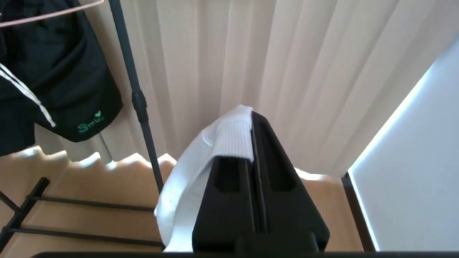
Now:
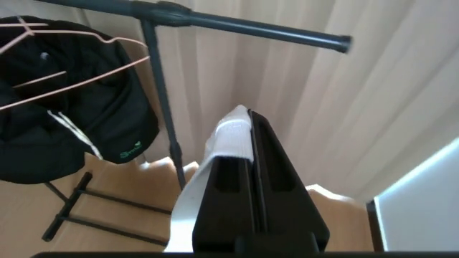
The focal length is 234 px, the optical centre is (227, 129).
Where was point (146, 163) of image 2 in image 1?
[113, 162]
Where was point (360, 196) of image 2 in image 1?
[334, 172]
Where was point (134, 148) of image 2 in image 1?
[94, 120]
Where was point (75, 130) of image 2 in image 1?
[17, 83]
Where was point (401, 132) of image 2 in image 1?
[363, 88]
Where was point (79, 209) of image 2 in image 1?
[33, 218]
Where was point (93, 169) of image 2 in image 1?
[50, 174]
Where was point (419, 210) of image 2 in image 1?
[391, 167]
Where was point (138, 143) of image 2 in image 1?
[99, 114]
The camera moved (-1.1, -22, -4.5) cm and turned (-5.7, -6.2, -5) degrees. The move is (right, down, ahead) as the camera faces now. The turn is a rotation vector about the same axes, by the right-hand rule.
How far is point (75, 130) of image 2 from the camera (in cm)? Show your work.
Match in image 1: (17, 83)
Lens distortion: small
Corrected for the turn = (17, 83) rotated by (5.7, 6.2, 5) degrees = (59, 47)
Shift in y = 47 - 130 = -83 px
Pixels from centre = 47 - 129 = -82 px
Depth = (focal length · move down - pixels from centre · move ahead) / shift = (234 · (-22) - (-82) · (-4.5)) / (-83) = (-5148 - 369) / (-83) = -5517 / (-83) = 66.5 cm
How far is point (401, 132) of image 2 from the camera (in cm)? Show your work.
Match in image 1: (363, 88)
Lens distortion: small
Corrected for the turn = (363, 88) rotated by (5.7, 6.2, 5) degrees = (407, 74)
Shift in y = 74 - 132 = -58 px
Pixels from centre = 74 - 129 = -55 px
Depth = (focal length · move down - pixels from centre · move ahead) / shift = (234 · (-22) - (-55) · (-4.5)) / (-58) = (-5148 - 247.5) / (-58) = -5395.5 / (-58) = 93.0 cm
